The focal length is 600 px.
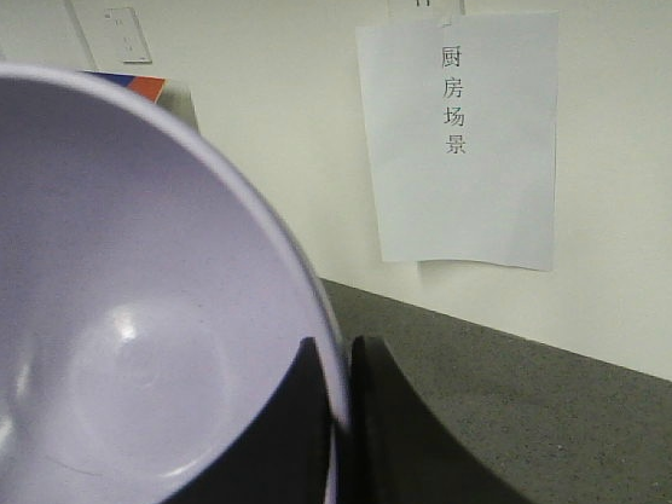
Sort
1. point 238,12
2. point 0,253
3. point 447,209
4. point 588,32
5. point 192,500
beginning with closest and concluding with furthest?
1. point 192,500
2. point 0,253
3. point 588,32
4. point 447,209
5. point 238,12

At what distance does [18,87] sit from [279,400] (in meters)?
0.08

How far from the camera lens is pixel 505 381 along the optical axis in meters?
0.72

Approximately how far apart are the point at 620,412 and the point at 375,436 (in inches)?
25.71

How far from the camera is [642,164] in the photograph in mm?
579

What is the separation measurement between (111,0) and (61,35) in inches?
8.10

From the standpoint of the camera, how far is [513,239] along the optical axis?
27.96 inches

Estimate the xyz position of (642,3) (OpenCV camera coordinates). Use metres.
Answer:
(0.266, -0.217, 0.512)

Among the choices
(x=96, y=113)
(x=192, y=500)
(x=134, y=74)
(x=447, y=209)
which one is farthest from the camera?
(x=134, y=74)

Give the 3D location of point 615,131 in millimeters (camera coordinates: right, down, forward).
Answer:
(273, -118, 579)

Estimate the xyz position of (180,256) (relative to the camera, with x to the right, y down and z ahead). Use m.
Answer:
(-0.043, 0.001, 0.167)

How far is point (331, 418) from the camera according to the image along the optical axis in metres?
0.10

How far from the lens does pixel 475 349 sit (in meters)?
0.78

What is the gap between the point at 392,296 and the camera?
90.2 centimetres

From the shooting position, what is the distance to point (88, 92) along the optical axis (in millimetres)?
117

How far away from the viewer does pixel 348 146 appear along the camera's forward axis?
80.6 centimetres

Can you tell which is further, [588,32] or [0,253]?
[588,32]

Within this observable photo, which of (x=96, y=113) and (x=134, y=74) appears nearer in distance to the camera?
(x=96, y=113)

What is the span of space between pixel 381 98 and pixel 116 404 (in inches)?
21.59

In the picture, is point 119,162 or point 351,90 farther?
point 351,90

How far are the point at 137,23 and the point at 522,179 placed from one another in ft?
2.18

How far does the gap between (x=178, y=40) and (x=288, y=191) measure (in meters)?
0.28

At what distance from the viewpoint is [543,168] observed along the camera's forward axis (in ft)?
2.12
